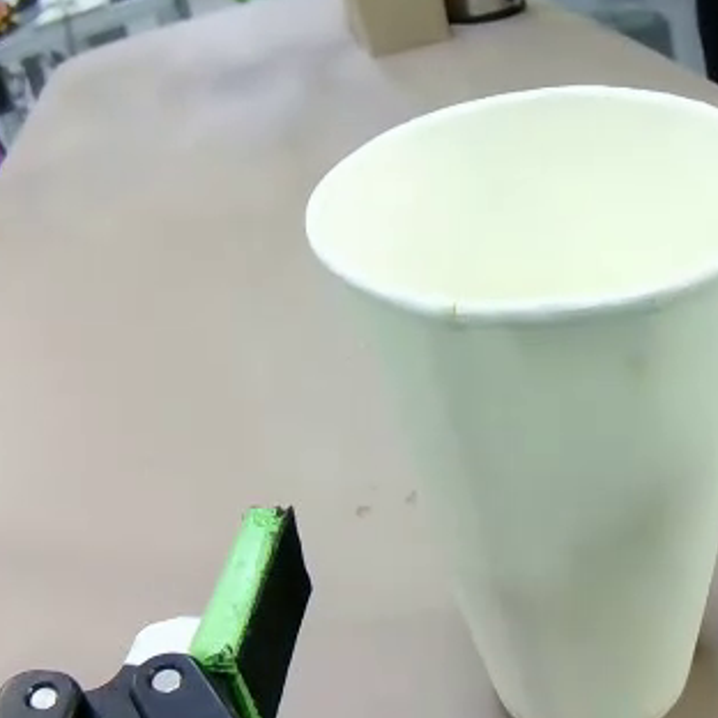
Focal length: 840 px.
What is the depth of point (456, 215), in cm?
18.4
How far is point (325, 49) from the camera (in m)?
0.826
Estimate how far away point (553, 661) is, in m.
0.186
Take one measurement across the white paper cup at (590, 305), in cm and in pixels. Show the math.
Physical size ~ 12.6 cm
Endpoints: (504, 94), (708, 593)
Size in pixels = sqrt((708 - 504)**2 + (593 - 94)**2) = 539 px
